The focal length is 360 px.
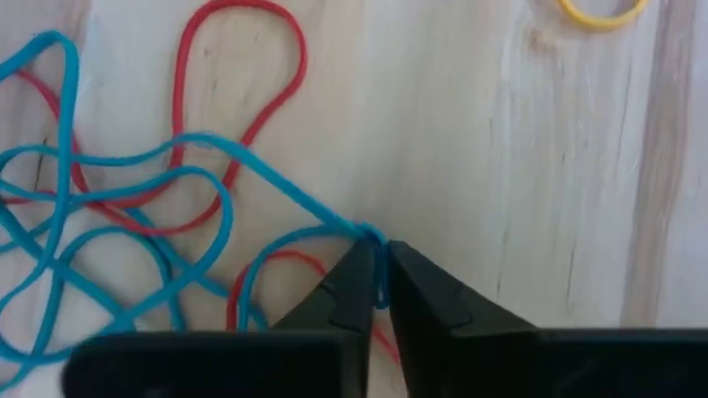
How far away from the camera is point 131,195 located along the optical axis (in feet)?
0.367

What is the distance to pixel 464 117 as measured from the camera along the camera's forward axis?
0.108 metres

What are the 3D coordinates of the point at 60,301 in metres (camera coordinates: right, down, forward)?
(-0.093, 0.033, 0.113)

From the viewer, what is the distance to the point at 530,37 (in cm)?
10.8

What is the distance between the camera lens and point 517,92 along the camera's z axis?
10.8 centimetres

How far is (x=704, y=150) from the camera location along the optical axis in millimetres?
104

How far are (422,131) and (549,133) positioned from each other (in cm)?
3.8

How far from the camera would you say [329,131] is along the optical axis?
11.1 cm

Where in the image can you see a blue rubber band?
(225, 145)

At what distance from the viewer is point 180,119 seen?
0.369 ft

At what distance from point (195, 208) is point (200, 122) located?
27 mm

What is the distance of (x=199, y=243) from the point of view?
4.39 inches

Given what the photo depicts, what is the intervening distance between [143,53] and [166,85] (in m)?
0.013

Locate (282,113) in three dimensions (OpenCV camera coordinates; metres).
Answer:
(-0.021, -0.026, 0.112)

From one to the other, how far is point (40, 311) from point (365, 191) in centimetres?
11.0
